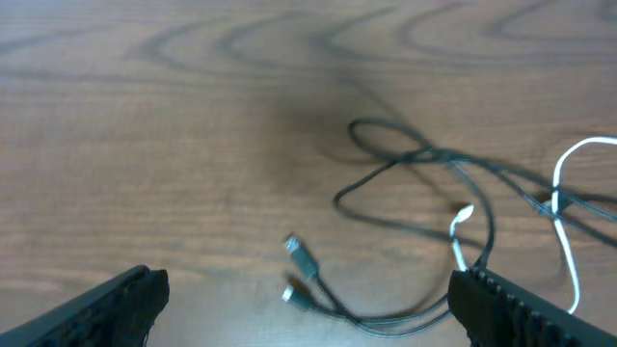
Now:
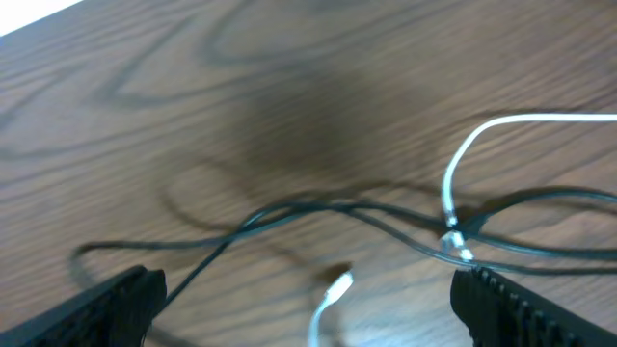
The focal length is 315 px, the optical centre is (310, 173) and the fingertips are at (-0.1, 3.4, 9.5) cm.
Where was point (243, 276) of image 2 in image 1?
[396, 189]
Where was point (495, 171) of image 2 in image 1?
[583, 177]
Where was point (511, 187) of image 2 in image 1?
[591, 190]
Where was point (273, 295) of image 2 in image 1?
[414, 207]
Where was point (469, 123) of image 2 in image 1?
[573, 140]
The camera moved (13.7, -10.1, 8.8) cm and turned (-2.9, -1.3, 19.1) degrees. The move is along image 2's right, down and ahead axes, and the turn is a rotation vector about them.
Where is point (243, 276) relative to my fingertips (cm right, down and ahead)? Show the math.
Same point in image 1: (396, 189)
Lens distortion: small
With the camera's turn undone = (396, 189) rotated by (2.9, 1.3, -19.1) degrees = (402, 143)
Parallax in x = 402 - 243 = 159 px
Pixels from centre = 402 - 310 = 92 px
Depth = (focal length * move right - pixels from centre * move ahead) / parallax = (315 * 13.7 - 92 * 8.8) / 159 = (4315.5 - 809.6) / 159 = 3505.9 / 159 = 22.0 cm
Right of the camera = (x - centre x) * depth / focal length = (243 - 310) * 22.0 / 315 = -4.7 cm
Down from the camera = (y - centre y) * depth / focal length = (276 - 173) * 22.0 / 315 = 7.2 cm
From the fingertips = (right, down, depth) - fingertips = (-4.7, 7.2, 22.0) - (-0.1, 3.4, 9.5) = (-4.6, 3.8, 12.5) cm
Between the fingers? no
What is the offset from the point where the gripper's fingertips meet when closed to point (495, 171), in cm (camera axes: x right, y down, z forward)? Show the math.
Same point in image 1: (583, 177)
Lens distortion: small
With the camera's turn undone = (583, 177) rotated by (2.9, 1.3, -19.1) degrees = (581, 68)
Parallax in y = 68 - 171 = -103 px
Pixels from centre = 68 - 173 = -105 px
Depth = (focal length * move down - pixels from centre * move ahead) / parallax = (315 * (-10.1) - (-105) * 8.8) / (-103) = (-3181.5 - (-924)) / (-103) = -2257.5 / (-103) = 21.9 cm
Right of the camera ~ 13.0 cm
Down from the camera ~ -0.2 cm
From the fingertips = (right, down, depth) - fingertips = (13.0, -0.2, 21.9) - (-0.1, 3.4, 9.5) = (13.1, -3.6, 12.4) cm
Between the fingers? no
